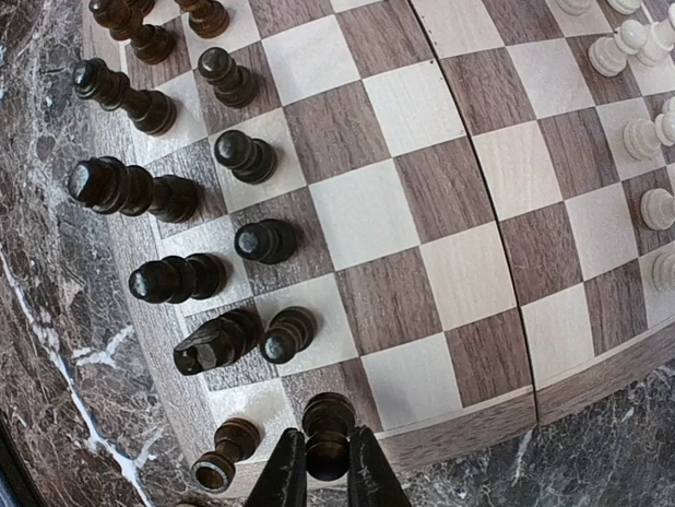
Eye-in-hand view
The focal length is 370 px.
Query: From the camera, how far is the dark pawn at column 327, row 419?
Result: 9.4 cm
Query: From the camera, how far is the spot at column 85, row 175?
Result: 7.6 cm
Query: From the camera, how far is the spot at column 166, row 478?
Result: 16.2 cm
